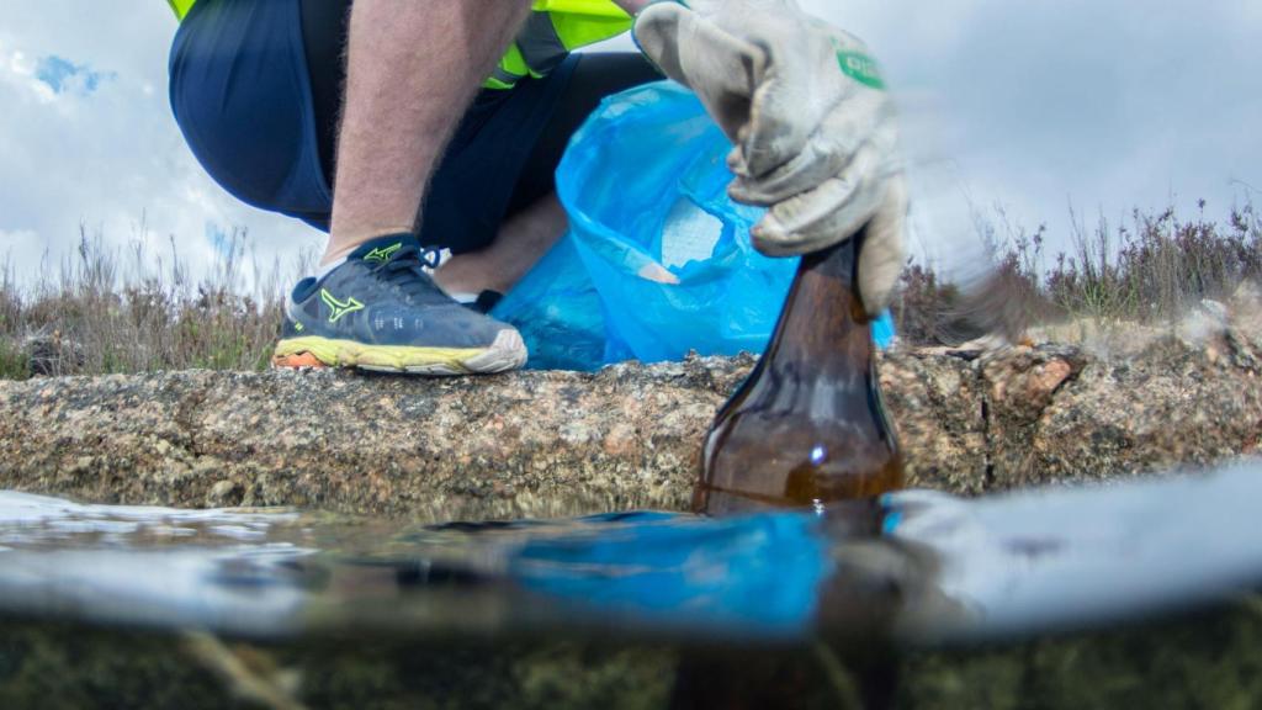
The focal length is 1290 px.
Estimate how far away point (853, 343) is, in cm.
94.7
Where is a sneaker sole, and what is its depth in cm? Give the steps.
Pixel: (403, 355)
Edges: (274, 353), (524, 358)
Apparent size = sqrt((524 - 274)^2 + (358 - 353)^2) = 250 px
True size ≈ 26.0 cm
Distance from the camera = focal length * true size / apparent size = 1290 * 26.0 / 250 = 134.2 cm
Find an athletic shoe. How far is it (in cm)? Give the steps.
Pixel: (390, 318)
Edges: (286, 303), (524, 344)
Apparent size = sqrt((524 - 286)^2 + (344 - 303)^2) = 242 px
True size ≈ 25.7 cm
Distance from the camera = focal length * true size / apparent size = 1290 * 25.7 / 242 = 137.0 cm
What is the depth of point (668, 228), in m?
1.71
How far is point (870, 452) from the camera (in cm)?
91.6
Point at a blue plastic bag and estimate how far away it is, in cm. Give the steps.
Pixel: (647, 245)
Edges: (625, 359), (682, 90)
Apparent size = sqrt((682 - 625)^2 + (359 - 90)^2) = 275 px
True size ≈ 35.1 cm
Distance from the camera = focal length * true size / apparent size = 1290 * 35.1 / 275 = 164.7 cm
